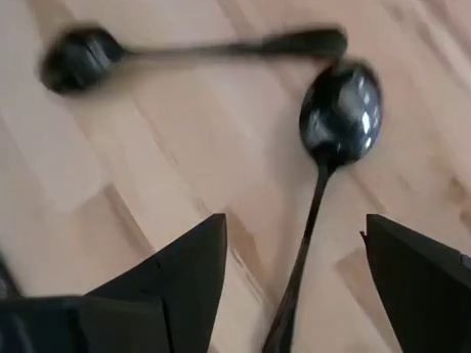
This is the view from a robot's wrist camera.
[request] Find the gripper displacement, left-right and up-down in the camera view, that aligns it with the black spoon located at (x=340, y=119). Roughly is fine. Spell it out.
[reply] Right by three centimetres / up by two centimetres.
[request] how far ahead along the gripper direction is the black spoon located at (x=340, y=119)
Roughly is fine. Spell it out.
[reply] Eight centimetres.
